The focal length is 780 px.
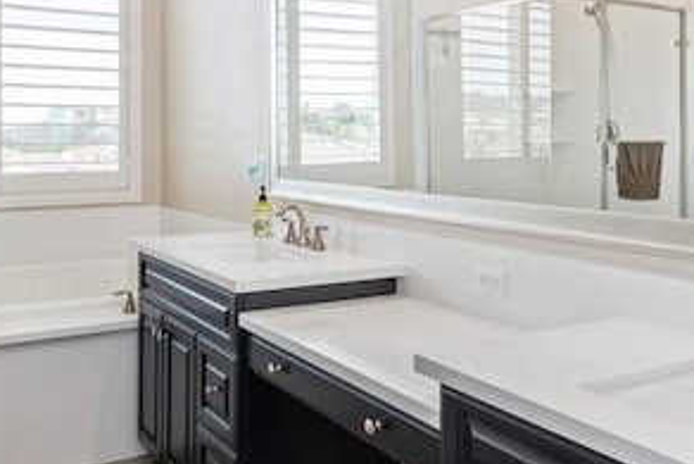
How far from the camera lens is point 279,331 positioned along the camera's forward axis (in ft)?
6.85

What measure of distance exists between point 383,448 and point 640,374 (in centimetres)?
58

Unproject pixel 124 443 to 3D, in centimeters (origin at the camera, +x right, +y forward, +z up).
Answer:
(-89, 319, -83)

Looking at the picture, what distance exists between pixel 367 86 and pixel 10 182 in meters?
2.21

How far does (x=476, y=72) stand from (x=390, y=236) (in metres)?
0.63

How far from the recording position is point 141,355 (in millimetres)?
3134

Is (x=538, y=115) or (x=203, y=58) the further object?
(x=203, y=58)

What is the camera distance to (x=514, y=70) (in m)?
2.09

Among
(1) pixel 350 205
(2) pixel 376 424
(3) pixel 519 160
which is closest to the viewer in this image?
(2) pixel 376 424

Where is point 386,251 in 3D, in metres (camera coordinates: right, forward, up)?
(0.13, 2.60, -0.05)

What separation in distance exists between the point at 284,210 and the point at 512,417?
187 centimetres

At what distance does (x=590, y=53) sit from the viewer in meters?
1.86

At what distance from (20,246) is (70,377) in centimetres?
121

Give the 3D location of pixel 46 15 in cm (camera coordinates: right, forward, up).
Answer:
(-158, 392, 113)

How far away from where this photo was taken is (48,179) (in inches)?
159

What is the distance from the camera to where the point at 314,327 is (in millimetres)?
2155

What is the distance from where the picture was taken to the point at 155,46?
4.23 metres

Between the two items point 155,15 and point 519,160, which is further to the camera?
point 155,15

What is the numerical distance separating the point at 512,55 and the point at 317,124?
100 centimetres

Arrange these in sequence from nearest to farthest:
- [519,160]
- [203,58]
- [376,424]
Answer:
[376,424] → [519,160] → [203,58]

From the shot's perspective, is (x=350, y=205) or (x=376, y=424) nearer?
(x=376, y=424)

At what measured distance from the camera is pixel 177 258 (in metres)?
2.68

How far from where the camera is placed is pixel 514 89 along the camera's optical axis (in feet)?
6.86
